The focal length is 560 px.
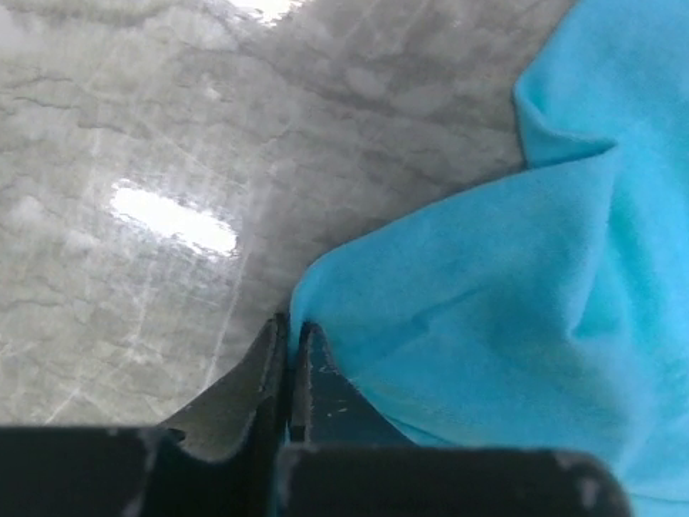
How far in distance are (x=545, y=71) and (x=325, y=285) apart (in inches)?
2.88

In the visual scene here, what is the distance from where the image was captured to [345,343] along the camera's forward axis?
14.9cm

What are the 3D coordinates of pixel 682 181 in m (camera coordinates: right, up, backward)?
(0.082, 0.019, -0.138)

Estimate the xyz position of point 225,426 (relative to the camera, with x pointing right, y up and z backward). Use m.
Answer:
(-0.017, -0.024, -0.079)

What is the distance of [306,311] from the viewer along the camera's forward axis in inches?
5.77

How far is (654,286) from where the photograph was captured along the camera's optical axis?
5.75 inches

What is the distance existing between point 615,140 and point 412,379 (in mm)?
79

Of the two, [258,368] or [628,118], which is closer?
[258,368]

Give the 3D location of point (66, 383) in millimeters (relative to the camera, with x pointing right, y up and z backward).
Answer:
(-80, -36, -156)

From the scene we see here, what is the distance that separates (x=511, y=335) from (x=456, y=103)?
0.202 ft

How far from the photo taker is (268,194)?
0.457 feet

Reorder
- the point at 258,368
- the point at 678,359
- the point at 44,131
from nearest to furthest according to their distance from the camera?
the point at 258,368 < the point at 44,131 < the point at 678,359

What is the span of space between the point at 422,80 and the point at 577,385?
90 millimetres

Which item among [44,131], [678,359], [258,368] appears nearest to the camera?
[258,368]

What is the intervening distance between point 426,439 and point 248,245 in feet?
0.246

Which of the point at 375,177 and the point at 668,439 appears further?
the point at 668,439

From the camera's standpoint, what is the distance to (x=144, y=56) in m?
0.127

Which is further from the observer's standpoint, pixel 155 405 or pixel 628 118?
pixel 155 405

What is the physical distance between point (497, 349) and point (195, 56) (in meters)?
0.106

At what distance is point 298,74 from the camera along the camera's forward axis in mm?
130

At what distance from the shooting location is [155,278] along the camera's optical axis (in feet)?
0.479

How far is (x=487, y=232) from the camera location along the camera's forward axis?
0.459 feet

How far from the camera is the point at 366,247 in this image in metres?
0.142
